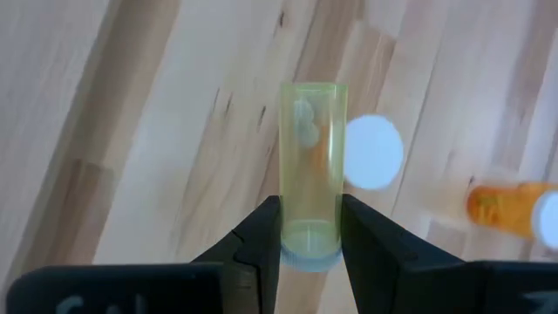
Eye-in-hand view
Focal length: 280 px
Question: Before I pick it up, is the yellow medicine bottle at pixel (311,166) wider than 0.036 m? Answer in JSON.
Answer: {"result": false}

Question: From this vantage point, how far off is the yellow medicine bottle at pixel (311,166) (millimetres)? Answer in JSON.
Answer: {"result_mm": 94}

